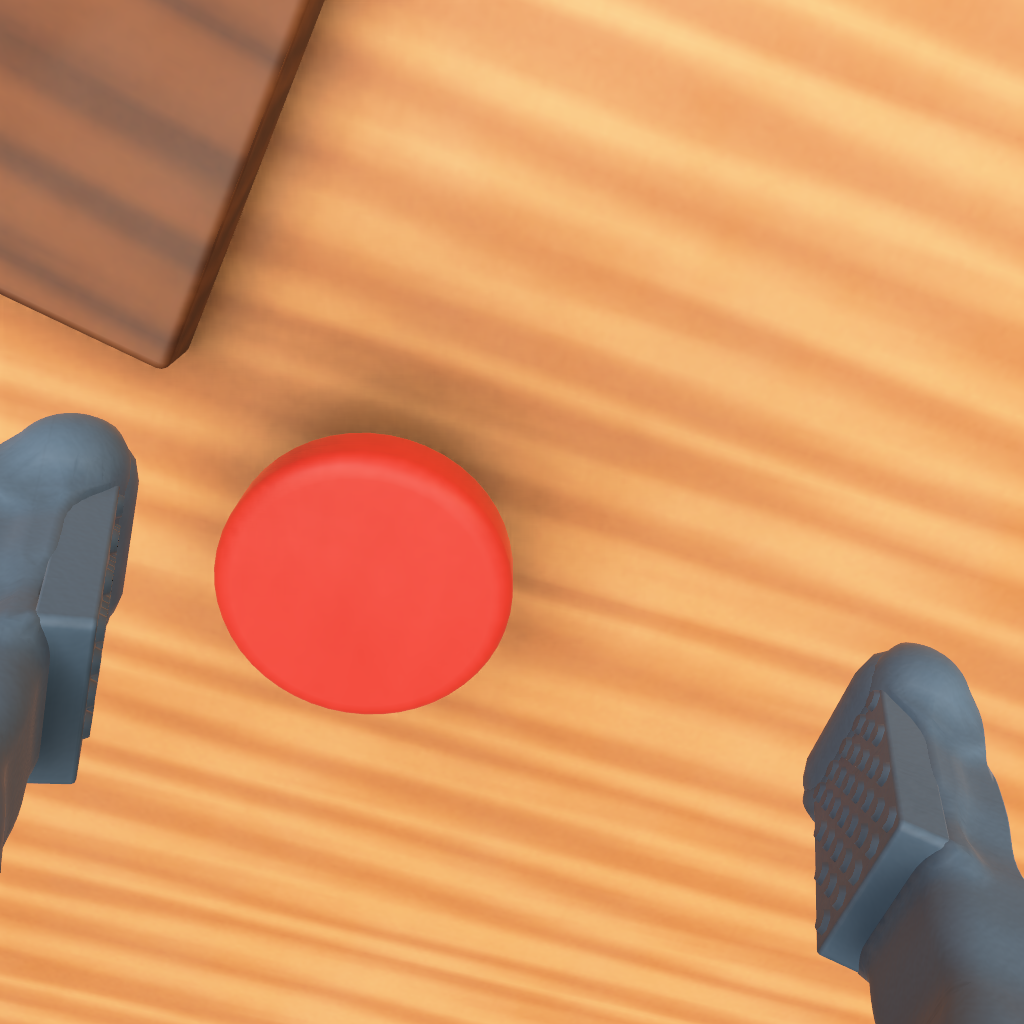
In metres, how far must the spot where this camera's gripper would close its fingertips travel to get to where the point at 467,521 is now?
0.036

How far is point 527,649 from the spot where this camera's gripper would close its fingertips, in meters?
0.089

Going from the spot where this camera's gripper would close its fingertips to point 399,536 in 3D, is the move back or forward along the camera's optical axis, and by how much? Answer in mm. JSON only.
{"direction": "forward", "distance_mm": 34}

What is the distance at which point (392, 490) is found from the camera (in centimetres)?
16.6

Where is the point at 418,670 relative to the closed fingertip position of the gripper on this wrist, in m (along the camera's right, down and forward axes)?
(-0.016, 0.015, 0.046)

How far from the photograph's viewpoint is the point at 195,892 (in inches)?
10.01

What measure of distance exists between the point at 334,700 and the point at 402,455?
5.2cm

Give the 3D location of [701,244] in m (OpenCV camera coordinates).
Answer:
(0.037, -0.052, 0.183)

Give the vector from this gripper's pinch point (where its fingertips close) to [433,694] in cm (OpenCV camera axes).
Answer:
(-1.3, 2.1, 4.9)

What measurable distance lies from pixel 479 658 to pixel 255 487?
0.052m

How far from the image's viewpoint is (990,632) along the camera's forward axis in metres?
0.219

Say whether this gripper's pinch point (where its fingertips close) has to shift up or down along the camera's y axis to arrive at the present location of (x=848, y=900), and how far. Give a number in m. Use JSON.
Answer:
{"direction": "down", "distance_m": 0.029}

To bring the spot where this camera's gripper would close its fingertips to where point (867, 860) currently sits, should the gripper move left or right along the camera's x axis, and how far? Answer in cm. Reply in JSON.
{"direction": "right", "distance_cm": 4.2}

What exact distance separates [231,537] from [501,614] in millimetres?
51

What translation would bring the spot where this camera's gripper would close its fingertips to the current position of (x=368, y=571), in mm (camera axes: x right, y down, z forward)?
(-24, -4, 37)

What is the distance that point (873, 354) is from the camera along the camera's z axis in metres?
0.192

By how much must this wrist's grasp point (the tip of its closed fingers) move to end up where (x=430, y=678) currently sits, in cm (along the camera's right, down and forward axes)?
(-1.4, 1.7, 4.7)

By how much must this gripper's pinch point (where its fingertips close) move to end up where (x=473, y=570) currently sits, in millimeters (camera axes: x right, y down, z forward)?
(-5, -4, 37)

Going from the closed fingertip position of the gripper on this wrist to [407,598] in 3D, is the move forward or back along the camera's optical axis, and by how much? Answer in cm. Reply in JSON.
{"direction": "forward", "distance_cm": 4.0}

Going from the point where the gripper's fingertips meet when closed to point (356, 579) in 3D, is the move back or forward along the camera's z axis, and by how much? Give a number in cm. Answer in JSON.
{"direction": "forward", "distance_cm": 3.8}
